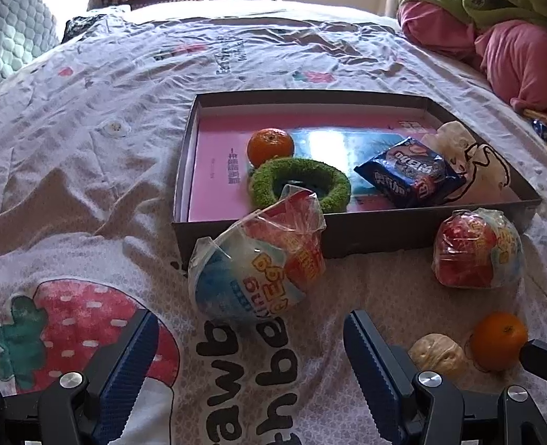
Query: Camera distance of pixel (x=108, y=180)? In centimetres, please. Tell me briefly.
Result: Pixel (x=108, y=180) sits 25.7 cm from the camera.
Query: Camera distance of pixel (x=391, y=428)? In centimetres, please. Tell me briefly.
Result: Pixel (x=391, y=428) sits 6.8 cm from the camera.
Query: Camera distance of pixel (x=297, y=126)? In centimetres, please. Tell me briefly.
Result: Pixel (x=297, y=126) sits 34.2 cm from the camera.
Query: Camera distance of pixel (x=287, y=265)? In centimetres, please. Tell me briefly.
Result: Pixel (x=287, y=265) sits 14.0 cm from the camera.
Query: Camera distance of pixel (x=395, y=389)? In centimetres, please. Tell me briefly.
Result: Pixel (x=395, y=389) sits 7.3 cm from the camera.
Query: Camera distance of pixel (x=117, y=417)? In centimetres, please. Tell me briefly.
Result: Pixel (x=117, y=417) sits 6.6 cm from the camera.
